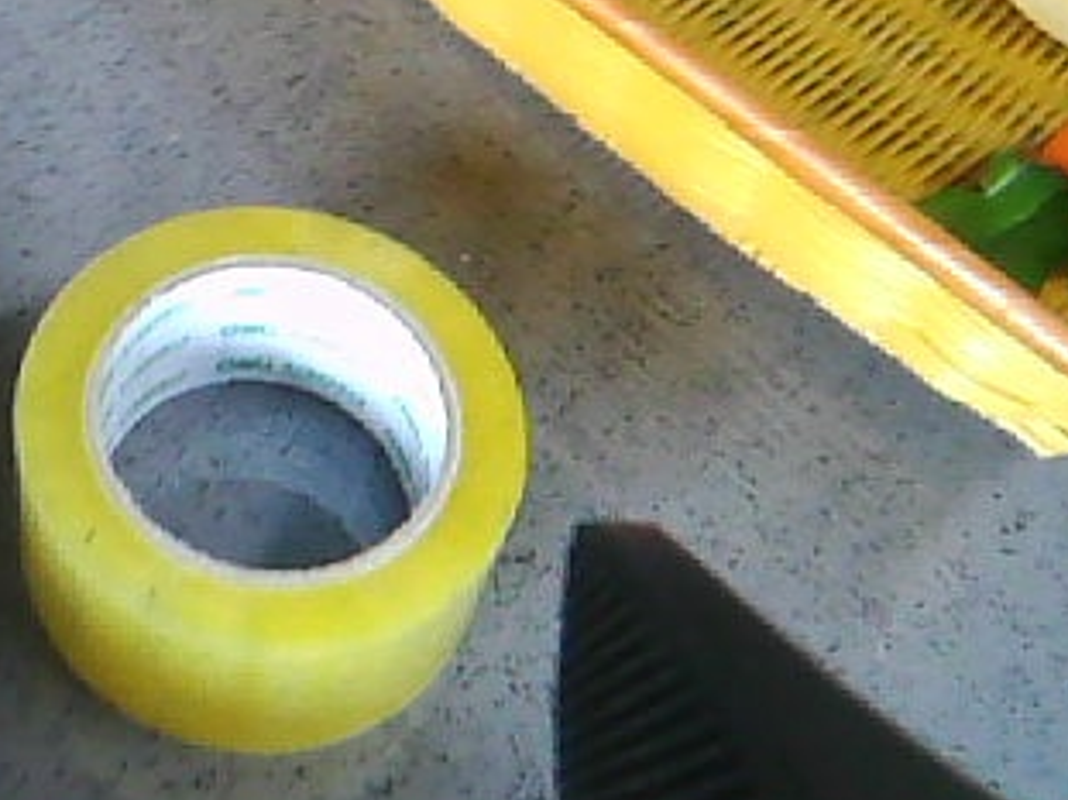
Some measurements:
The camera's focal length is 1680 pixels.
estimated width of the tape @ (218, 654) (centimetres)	10.9
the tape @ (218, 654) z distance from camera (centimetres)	33.9
